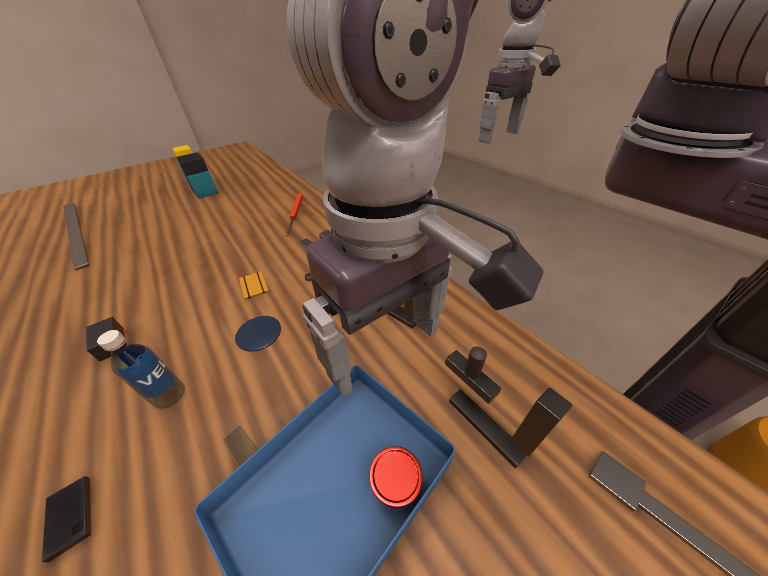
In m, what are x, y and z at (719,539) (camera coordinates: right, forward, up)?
(0.444, 0.392, -0.333)

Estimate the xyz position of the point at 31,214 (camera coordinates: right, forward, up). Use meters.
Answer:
(-1.363, 1.146, 0.284)

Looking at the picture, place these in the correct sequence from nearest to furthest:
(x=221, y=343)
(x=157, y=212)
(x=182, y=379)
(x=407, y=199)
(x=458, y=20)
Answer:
(x=458, y=20) < (x=407, y=199) < (x=182, y=379) < (x=221, y=343) < (x=157, y=212)

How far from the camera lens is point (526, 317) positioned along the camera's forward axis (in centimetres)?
170.7

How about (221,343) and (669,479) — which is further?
(221,343)

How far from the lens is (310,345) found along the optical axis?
0.645m

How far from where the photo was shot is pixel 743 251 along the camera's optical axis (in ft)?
6.858

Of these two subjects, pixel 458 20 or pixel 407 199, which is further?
pixel 407 199

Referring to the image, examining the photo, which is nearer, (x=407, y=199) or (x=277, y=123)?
(x=407, y=199)

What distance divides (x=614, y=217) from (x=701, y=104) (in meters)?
2.708

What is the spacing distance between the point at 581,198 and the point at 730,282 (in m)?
1.241

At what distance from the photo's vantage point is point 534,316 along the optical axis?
5.614ft

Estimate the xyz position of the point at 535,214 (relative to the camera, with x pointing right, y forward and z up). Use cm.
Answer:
(131.1, 256.4, 63.6)

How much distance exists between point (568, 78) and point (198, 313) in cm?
318.5

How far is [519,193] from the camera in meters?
2.868

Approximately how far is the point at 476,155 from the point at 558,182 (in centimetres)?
99.6

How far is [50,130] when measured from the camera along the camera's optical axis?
2148mm

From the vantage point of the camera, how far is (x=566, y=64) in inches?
95.46

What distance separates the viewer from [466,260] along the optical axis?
0.511 ft

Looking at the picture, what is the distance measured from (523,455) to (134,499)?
1.949 feet

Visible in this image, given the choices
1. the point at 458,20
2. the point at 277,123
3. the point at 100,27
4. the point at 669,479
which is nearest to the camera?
the point at 458,20

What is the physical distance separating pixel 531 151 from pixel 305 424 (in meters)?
3.319

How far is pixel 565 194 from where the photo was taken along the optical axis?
2.823m
